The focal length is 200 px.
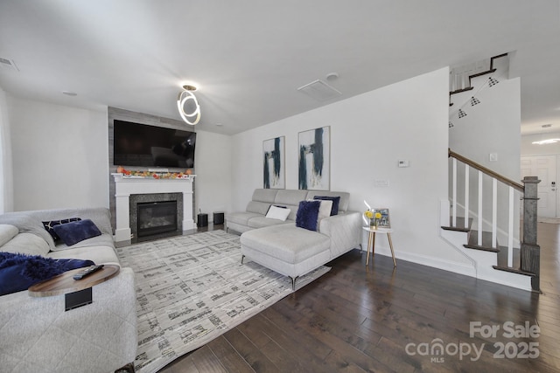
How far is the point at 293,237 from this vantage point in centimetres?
242

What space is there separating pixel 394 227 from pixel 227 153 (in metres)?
4.90

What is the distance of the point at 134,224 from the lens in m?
4.18

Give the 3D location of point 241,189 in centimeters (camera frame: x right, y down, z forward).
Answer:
(-116, 10, 591)

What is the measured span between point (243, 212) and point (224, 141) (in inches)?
103

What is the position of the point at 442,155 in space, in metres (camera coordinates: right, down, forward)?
(2.12, -0.41, 2.59)

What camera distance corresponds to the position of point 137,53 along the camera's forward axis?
225cm

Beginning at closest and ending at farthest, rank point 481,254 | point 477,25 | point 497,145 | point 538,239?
point 477,25, point 481,254, point 497,145, point 538,239

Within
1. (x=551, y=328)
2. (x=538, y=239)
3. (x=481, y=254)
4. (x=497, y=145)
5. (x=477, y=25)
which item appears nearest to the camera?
(x=551, y=328)

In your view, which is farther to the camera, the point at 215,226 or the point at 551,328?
the point at 215,226

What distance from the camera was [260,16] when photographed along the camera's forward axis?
68.9 inches

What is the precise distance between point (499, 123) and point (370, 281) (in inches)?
129

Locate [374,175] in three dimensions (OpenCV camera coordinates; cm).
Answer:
(153, -18, 321)

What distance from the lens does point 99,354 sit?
1.05 metres

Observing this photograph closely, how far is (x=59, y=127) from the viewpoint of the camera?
3844 millimetres

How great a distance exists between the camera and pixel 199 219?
514cm

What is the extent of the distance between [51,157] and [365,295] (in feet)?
18.9

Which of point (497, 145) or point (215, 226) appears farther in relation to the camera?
point (215, 226)

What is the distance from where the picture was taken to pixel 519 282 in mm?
2094

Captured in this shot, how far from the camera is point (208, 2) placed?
5.28ft

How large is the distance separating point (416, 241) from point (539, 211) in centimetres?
700

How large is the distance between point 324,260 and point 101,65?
12.3 feet

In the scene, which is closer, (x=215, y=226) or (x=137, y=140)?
(x=137, y=140)
